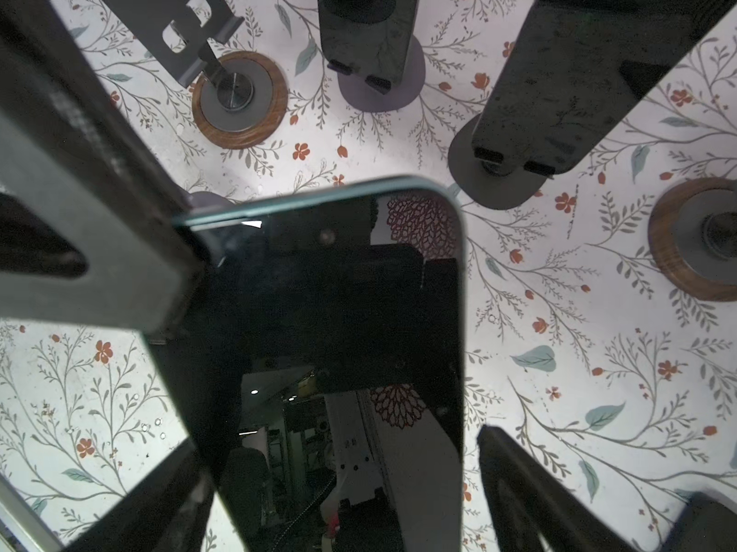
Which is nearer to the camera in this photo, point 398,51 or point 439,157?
point 398,51

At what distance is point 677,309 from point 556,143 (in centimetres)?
17.1

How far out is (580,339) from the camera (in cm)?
25.9

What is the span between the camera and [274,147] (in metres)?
0.28

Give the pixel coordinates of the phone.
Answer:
[342,306]

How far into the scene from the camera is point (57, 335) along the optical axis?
272mm

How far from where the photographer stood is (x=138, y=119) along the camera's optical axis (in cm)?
29.3

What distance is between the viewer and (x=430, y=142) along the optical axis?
0.28m

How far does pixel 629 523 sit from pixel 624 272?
17.6 cm

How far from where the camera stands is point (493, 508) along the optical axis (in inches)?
3.55

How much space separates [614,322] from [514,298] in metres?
0.08

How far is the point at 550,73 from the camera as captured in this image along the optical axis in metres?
0.17

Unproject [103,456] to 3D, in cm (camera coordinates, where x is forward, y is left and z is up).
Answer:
(25.9, 23.2, -14.8)

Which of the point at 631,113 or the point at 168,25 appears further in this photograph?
the point at 631,113

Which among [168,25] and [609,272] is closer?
[168,25]

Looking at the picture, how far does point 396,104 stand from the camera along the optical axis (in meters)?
0.29

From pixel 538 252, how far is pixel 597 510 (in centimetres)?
18.6

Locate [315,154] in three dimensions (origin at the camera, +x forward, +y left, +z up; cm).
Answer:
(28.3, 5.0, 10.6)
